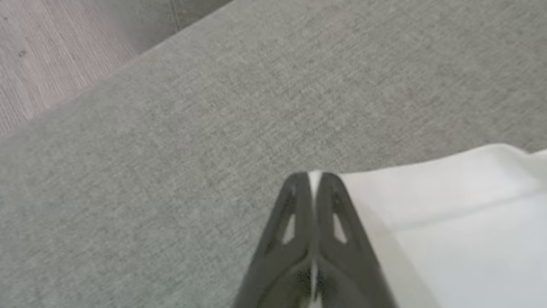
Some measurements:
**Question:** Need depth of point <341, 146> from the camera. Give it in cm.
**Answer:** Somewhere near 12.9cm.

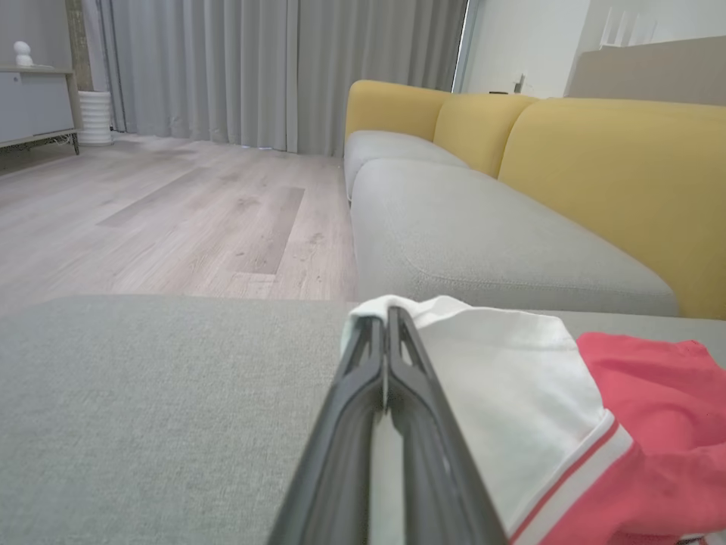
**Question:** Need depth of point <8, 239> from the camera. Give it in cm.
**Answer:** Somewhere near 125.5cm.

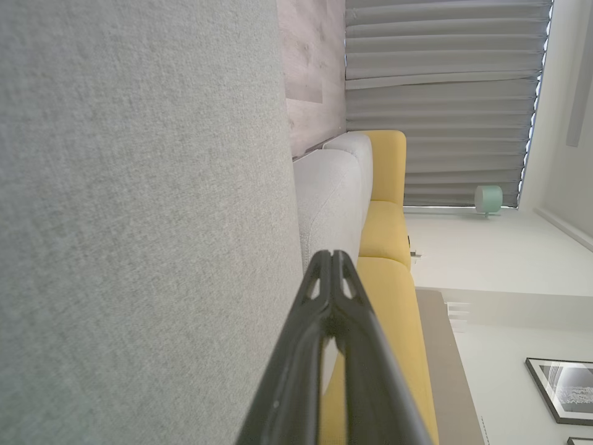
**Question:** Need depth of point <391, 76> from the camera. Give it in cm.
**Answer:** Somewhere near 325.6cm.

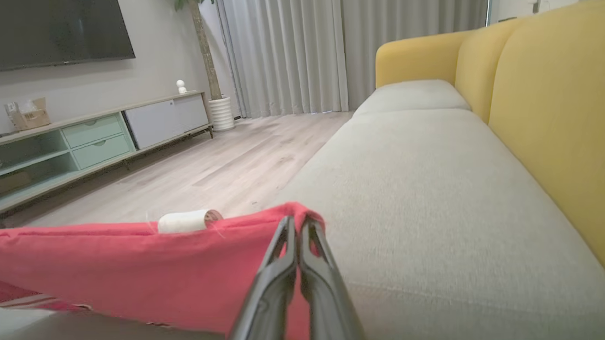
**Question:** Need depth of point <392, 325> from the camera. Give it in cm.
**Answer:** Somewhere near 32.0cm.

